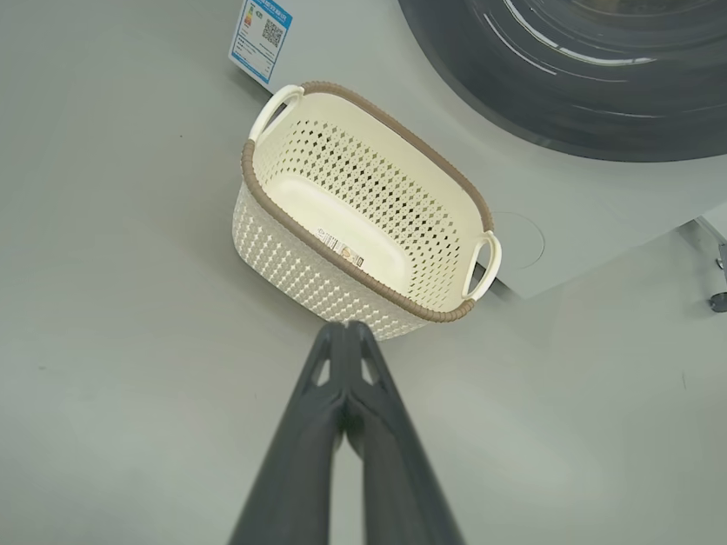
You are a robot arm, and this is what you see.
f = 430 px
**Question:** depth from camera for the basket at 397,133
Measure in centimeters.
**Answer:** 51.1 cm

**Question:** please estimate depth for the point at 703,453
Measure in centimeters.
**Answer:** 78.4 cm

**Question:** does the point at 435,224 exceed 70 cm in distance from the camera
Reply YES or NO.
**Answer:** NO

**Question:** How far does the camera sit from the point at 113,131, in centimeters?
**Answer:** 48.5 cm

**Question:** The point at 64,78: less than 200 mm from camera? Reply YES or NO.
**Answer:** NO

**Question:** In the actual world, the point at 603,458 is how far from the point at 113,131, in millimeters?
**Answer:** 808 mm

